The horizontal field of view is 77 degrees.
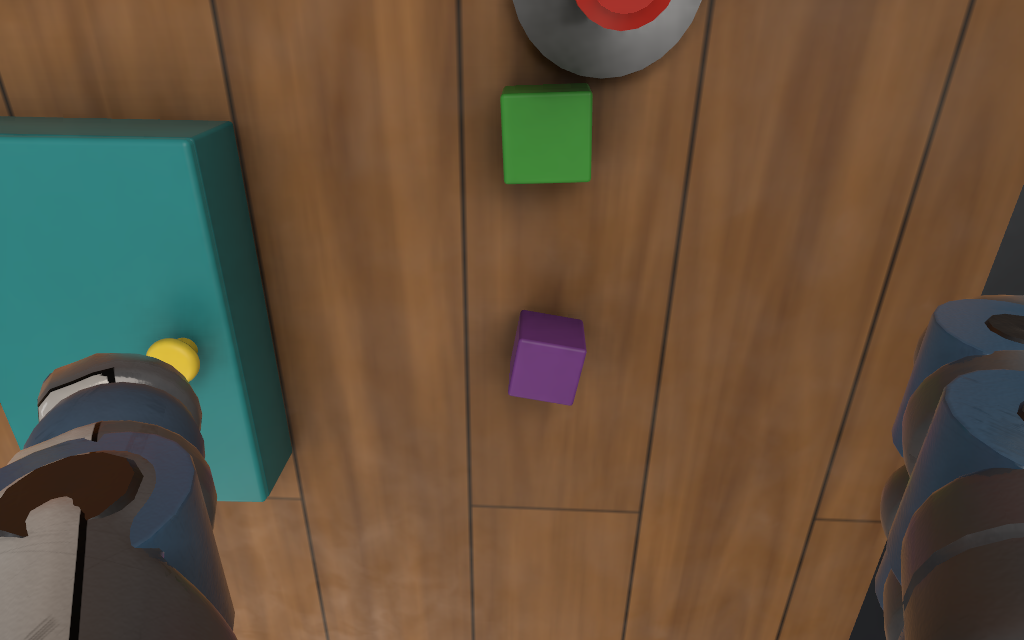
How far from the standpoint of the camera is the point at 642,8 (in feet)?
0.765

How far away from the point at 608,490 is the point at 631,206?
0.663 ft

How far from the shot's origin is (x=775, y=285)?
369 millimetres

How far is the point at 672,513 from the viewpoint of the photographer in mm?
451

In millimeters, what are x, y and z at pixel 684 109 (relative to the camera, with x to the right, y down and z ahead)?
(88, -107, 327)

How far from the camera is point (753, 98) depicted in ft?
1.060

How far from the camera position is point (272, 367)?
0.400m

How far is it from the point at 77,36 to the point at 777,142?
1.176 ft

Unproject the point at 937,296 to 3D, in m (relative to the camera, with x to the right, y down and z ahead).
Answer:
(0.243, -0.013, 0.368)

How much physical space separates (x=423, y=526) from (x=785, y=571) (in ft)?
0.877

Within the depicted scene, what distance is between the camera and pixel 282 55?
323 millimetres

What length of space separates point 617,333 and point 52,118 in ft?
1.077

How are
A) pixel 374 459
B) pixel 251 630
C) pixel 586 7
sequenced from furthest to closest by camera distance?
pixel 251 630, pixel 374 459, pixel 586 7

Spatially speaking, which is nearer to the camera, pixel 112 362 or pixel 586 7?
pixel 112 362

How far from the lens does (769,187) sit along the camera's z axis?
13.52 inches

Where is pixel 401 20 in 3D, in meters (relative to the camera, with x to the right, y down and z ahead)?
(-0.054, -0.146, 0.313)

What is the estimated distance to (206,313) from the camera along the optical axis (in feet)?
1.100

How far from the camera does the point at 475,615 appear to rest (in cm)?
50.9

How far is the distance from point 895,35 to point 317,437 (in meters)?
0.401

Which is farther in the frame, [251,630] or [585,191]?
[251,630]

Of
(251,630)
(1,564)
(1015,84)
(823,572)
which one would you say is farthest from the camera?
(251,630)

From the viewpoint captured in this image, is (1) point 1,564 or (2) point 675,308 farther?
(2) point 675,308

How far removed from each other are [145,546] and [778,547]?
476 mm
